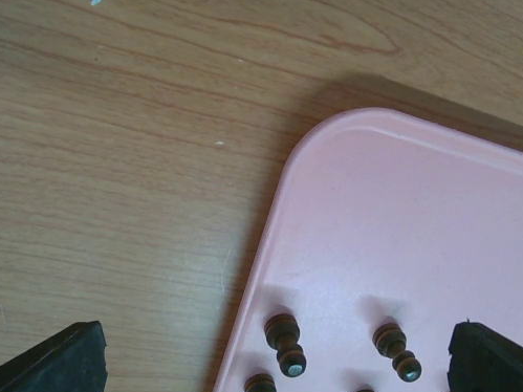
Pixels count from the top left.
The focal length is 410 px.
How far in front of the tool tip does the small dark brown pawn at (389, 339) sit along the tool axis, ignoring sideways offset (inches)? Digits only.
Answer:
3.1
How far must the arm move sideways so the gripper is aligned with the small dark brown pawn at (389, 339) (inches)? Digits only. Positive means right.
Answer:
2.1
